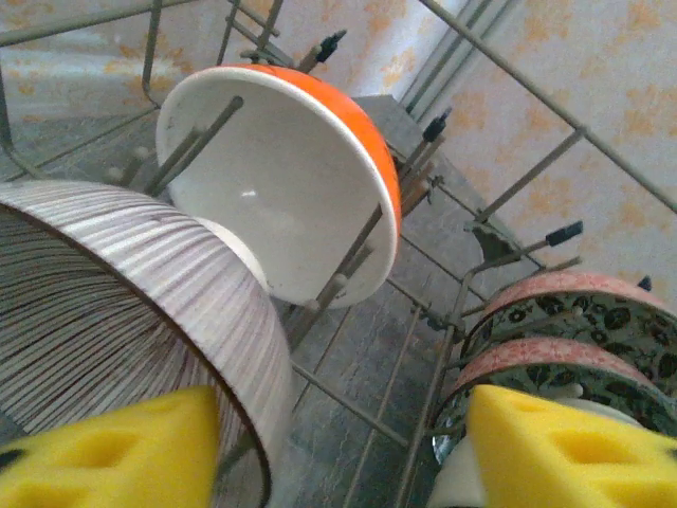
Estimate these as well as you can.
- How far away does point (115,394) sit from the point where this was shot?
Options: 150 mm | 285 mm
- 150 mm
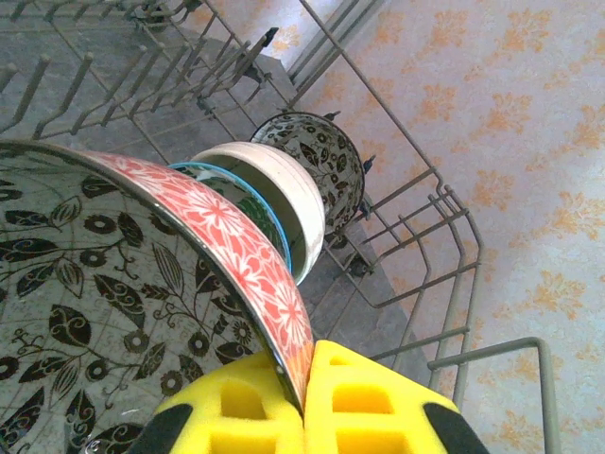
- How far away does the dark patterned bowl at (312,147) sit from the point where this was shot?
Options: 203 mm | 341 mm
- 341 mm
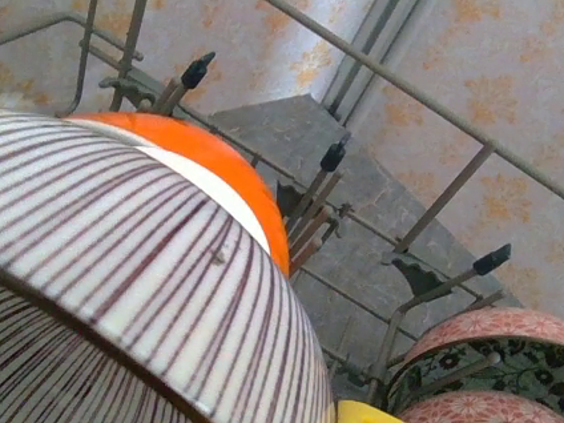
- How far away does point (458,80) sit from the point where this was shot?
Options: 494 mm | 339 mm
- 494 mm
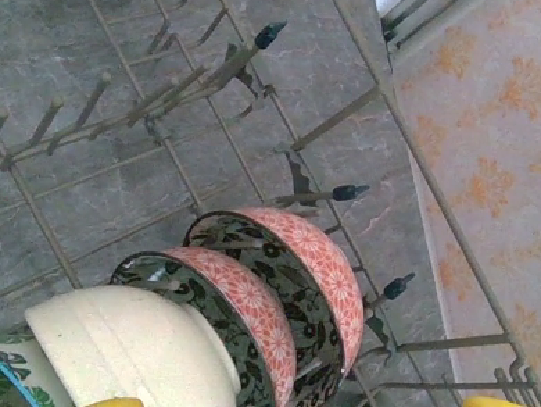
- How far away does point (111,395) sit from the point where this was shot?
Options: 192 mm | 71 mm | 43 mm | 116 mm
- 192 mm
